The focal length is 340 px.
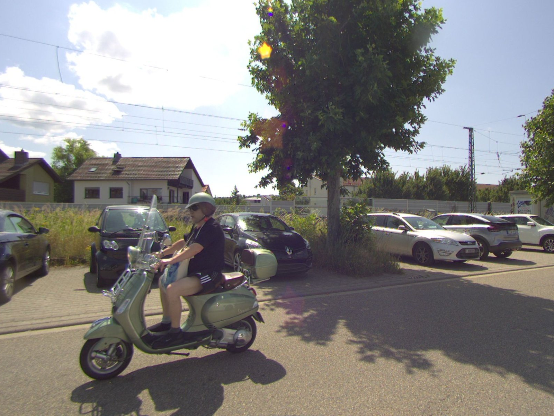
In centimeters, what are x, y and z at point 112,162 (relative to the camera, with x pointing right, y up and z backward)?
(-2212, 594, -4704)

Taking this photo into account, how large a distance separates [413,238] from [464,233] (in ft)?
4.59

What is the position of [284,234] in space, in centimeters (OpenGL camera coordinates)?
(8, -28, -366)

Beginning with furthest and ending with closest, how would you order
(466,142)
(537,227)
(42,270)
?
1. (466,142)
2. (537,227)
3. (42,270)

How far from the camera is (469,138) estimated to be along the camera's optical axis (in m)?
42.9

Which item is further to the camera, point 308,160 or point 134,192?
point 134,192

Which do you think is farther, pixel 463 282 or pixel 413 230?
pixel 413 230

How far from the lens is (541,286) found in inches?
271

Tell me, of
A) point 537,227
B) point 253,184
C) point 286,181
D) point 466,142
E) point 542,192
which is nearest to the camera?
point 253,184

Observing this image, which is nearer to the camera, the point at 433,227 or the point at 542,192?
the point at 433,227

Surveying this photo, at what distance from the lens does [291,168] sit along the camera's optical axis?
9.85 metres

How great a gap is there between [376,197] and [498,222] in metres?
27.6

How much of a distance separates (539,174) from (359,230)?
1409 cm

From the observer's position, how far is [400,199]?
3971 cm

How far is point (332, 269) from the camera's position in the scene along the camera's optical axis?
8300 mm

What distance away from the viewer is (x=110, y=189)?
157 ft

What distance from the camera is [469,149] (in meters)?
42.9

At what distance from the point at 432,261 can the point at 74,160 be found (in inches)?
2218

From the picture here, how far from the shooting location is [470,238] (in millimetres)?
9517

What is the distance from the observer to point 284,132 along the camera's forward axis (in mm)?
8706

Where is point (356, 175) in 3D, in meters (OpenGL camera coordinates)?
(2.18, 0.84, -9.15)

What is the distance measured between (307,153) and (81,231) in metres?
6.93

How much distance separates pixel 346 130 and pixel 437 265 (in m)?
4.50
